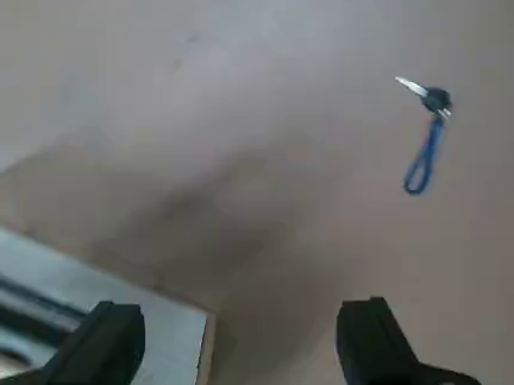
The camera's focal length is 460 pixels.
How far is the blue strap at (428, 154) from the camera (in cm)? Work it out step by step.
Actual span ≈ 9.4 cm
Endpoints: (409, 194), (444, 124)
Span in pixels = √((444 − 409)² + (194 − 124)²) = 78 px
Distance = focal length × actual span ÷ span in pixels = 460 × 9.4 ÷ 78 = 55.4 cm
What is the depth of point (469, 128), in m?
0.547
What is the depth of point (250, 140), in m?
0.540
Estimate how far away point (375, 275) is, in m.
0.584
